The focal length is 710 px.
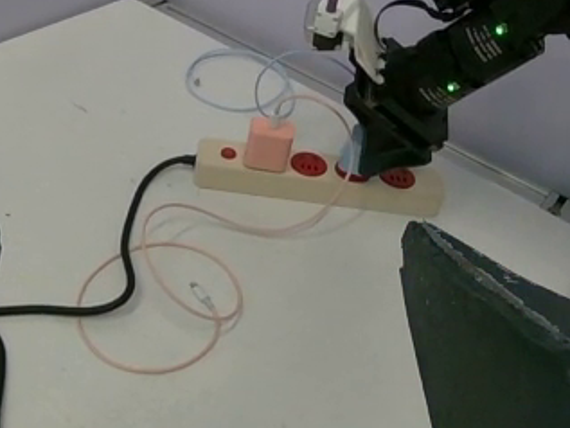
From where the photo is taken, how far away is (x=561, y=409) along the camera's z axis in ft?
0.278

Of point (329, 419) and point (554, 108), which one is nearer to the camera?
point (329, 419)

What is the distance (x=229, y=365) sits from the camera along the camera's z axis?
54.6 centimetres

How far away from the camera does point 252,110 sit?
0.812 meters

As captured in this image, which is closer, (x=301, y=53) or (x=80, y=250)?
(x=80, y=250)

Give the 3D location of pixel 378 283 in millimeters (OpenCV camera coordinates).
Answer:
(82, 60, 644)

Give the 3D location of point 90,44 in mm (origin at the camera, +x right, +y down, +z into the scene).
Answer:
(-245, -214, 857)

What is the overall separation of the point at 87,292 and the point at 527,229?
0.445 m

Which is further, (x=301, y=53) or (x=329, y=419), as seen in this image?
(x=301, y=53)

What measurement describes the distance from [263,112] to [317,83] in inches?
4.41

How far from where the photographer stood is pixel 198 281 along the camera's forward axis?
603mm

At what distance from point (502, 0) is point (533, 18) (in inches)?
1.01

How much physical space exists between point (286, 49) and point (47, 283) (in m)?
0.528

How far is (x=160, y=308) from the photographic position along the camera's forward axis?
1.881 feet

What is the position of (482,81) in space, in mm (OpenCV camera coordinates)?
(153, -104, 555)

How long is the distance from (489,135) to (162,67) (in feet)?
1.327

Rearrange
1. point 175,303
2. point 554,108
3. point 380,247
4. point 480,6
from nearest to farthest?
1. point 480,6
2. point 175,303
3. point 380,247
4. point 554,108

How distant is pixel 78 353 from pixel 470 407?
457mm

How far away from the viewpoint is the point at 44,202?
63.6 cm

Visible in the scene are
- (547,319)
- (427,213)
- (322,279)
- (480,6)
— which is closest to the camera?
(547,319)

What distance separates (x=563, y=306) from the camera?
0.335 feet

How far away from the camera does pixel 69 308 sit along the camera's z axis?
0.549m

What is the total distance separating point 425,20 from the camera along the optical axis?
2.727 ft
